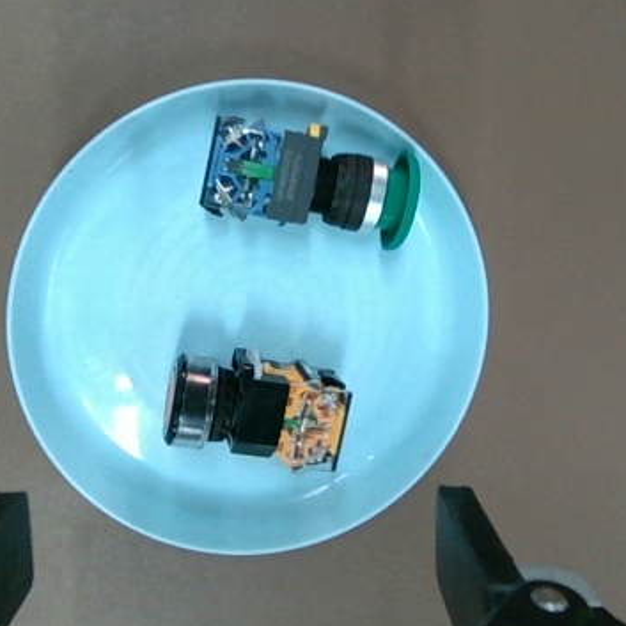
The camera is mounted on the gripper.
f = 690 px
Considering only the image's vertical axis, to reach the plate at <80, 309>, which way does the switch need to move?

Up

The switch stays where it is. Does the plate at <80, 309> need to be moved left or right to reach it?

Right

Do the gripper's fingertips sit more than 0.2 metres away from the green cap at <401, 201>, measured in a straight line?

No

